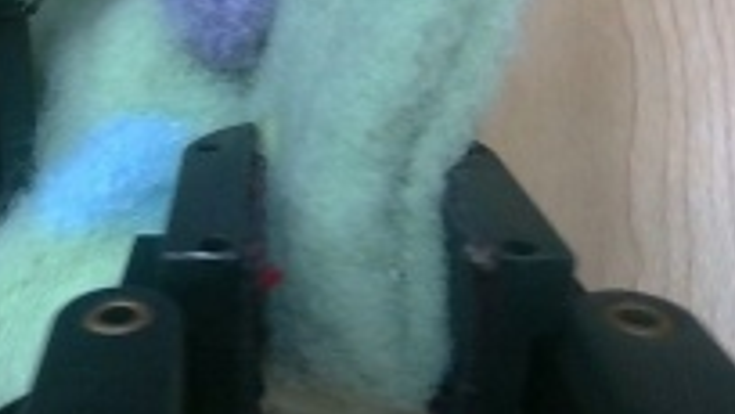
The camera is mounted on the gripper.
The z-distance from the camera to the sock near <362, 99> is 8.5 cm.
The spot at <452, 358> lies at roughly 8.0 cm from the camera.
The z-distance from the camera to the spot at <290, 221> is 8.7 cm.
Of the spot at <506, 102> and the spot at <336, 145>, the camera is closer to the spot at <336, 145>.
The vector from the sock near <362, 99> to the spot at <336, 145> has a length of 0.6 cm.
